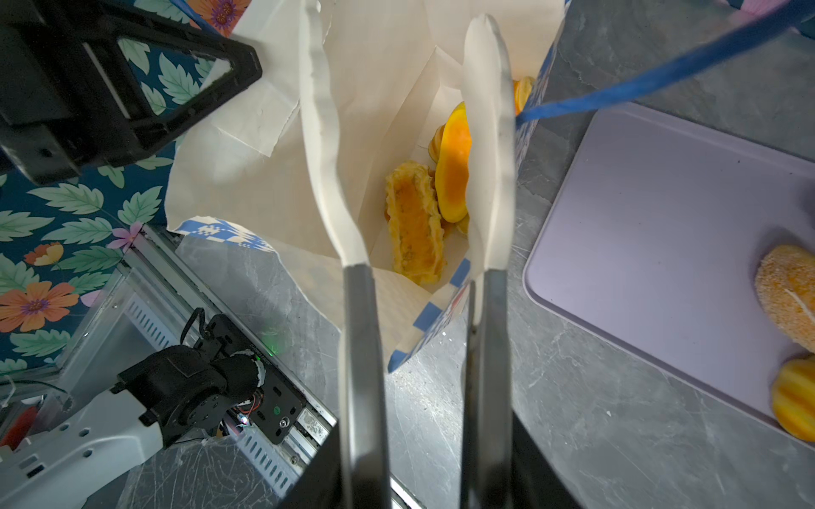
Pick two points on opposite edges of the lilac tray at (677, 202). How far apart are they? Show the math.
Real span ≈ 27.5 cm
Edge pixels: (645, 359), (744, 140)
Apparent span = √((744 − 645)² + (359 − 140)²) = 240 px
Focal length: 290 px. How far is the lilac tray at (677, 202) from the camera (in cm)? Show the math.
Depth = focal length × real span ÷ apparent span = 290 × 27.5 ÷ 240 = 33.2 cm
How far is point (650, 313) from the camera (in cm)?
34.1
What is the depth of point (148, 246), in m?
0.495
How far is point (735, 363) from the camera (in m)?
0.320
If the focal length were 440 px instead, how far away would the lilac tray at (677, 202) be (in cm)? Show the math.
Depth = focal length × real span ÷ apparent span = 440 × 27.5 ÷ 240 = 50.4 cm
